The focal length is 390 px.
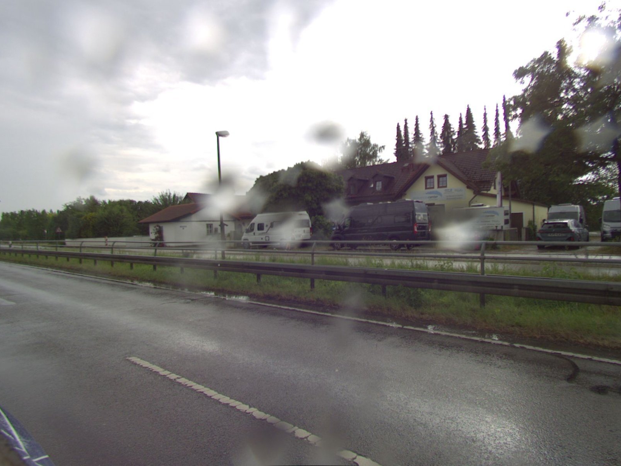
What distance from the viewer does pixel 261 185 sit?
109 ft

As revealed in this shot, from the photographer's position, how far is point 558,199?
42.9 meters

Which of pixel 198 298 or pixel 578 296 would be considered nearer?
pixel 578 296

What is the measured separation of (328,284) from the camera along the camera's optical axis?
10222mm

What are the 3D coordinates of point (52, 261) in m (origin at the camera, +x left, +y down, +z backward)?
(15.70, 1.67, -23.80)

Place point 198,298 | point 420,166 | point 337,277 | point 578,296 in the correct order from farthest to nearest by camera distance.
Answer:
point 420,166 → point 198,298 → point 337,277 → point 578,296

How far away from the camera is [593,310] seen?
6586mm

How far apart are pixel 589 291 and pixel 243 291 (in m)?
7.21

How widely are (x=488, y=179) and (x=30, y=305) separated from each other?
1235 inches

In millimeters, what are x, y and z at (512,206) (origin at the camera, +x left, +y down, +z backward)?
(-15600, -2005, -29693)

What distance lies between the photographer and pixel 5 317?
7370mm

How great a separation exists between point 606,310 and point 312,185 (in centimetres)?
2555

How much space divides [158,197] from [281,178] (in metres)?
26.3

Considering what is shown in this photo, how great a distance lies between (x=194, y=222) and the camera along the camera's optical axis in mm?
41946

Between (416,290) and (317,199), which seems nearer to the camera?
(416,290)

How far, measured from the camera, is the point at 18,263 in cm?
2519

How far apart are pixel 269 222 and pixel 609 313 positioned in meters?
23.2

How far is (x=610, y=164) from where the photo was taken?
780 inches

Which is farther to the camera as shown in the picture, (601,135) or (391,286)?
(601,135)

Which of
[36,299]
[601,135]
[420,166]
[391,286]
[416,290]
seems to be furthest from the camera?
[420,166]

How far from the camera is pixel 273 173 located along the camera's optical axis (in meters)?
34.2

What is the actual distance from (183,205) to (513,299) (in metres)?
49.9

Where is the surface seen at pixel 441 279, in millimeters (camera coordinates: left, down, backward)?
(-2336, 806, -6876)
